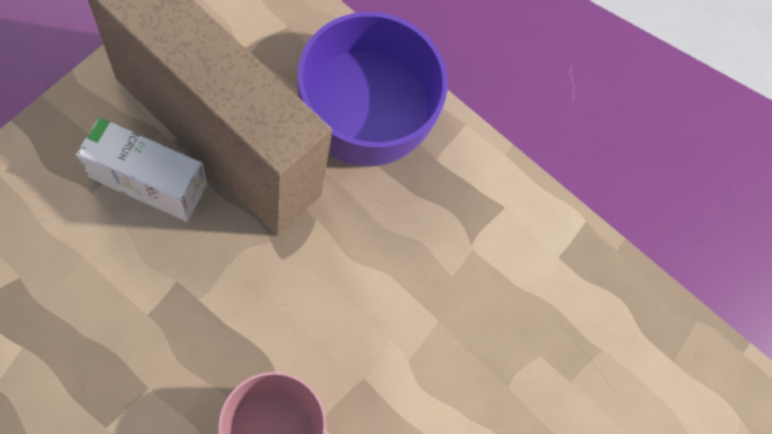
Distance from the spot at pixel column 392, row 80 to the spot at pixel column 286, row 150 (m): 0.126
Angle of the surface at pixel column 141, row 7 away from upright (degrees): 90
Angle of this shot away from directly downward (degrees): 20
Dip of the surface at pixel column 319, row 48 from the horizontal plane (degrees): 87
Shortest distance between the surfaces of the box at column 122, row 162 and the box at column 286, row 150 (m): 0.007
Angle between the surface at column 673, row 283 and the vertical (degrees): 88
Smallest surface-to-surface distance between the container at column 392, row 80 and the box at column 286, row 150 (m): 0.016
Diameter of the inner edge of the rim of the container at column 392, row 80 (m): 0.071
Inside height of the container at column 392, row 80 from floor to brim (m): 0.031
